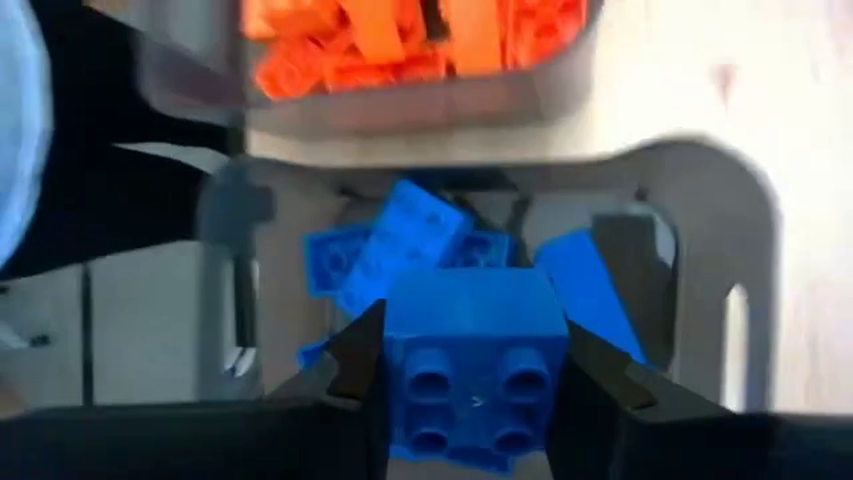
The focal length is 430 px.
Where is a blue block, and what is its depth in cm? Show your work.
Position in the image: (475, 344)
Endpoints: (389, 370), (559, 370)
Size in pixels = 559 − 389 = 170 px
Physical size ≈ 3.0 cm
Distance = focal length × physical size ÷ size in pixels = 430 × 3.0 ÷ 170 = 7.6 cm
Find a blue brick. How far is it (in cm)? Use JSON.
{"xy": [333, 247], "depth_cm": 22.0}
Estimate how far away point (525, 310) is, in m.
0.078
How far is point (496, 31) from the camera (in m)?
0.161
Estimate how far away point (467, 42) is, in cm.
16.7
